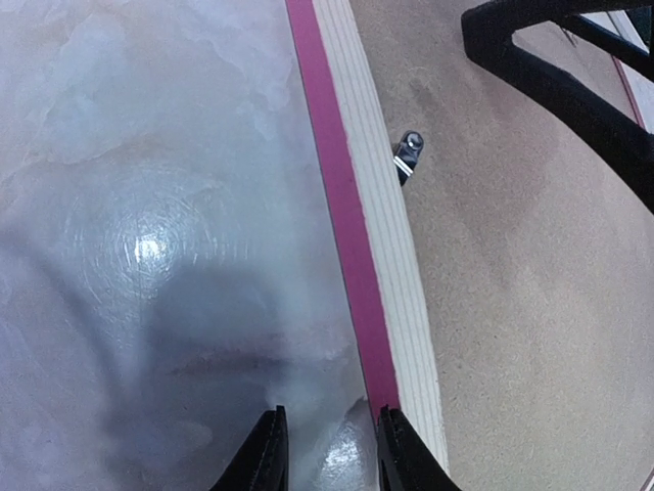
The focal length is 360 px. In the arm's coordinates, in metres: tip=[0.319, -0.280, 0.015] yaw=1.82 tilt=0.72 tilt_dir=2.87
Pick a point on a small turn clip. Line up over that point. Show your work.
Small turn clip: pixel (409, 151)
Where the gripper would land: (321, 417)
Error right in the picture ≈ 0.036 m
Error up in the picture ≈ 0.089 m
Picture right, in the arm's axes = (cos(yaw), sin(yaw)) = (cos(1.82), sin(1.82)) = (-0.247, 0.969)
Picture up, in the arm's axes = (-sin(yaw), cos(yaw)) = (-0.969, -0.247)
Move = error right × picture right + error up × picture up = 0.036 × (-0.247, 0.969) + 0.089 × (-0.969, -0.247) = (-0.095, 0.013) m
New position = tip + move = (0.319, -0.280) + (-0.095, 0.013) = (0.224, -0.267) m
Length of the move = √((-0.095)² + 0.013²) = 0.096 m
Already lined up (within 0.02 m)? 0.096 ≥ 0.02, so no
